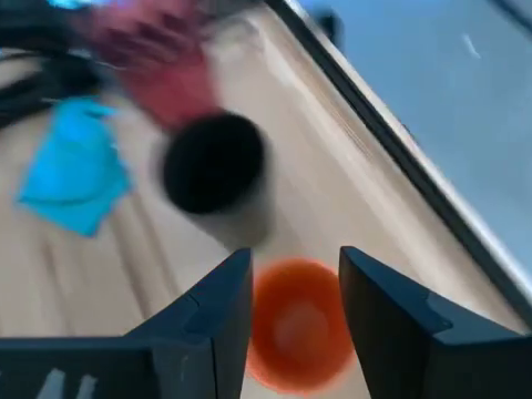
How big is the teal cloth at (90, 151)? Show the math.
True size ~ 20.6 cm
Opposite edges: (60, 226), (108, 108)
Size in pixels = sqrt((108 - 60)**2 + (226 - 108)**2) = 127 px
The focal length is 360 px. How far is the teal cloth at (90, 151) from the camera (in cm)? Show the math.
Distance from the camera = focal length * true size / size in pixels = 360 * 20.6 / 127 = 58.4 cm
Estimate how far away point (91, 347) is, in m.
0.034
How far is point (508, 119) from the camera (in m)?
1.514
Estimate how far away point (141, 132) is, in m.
0.581
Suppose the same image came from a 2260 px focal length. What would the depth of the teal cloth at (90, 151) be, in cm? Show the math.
Distance from the camera = focal length * true size / size in pixels = 2260 * 20.6 / 127 = 366.6 cm
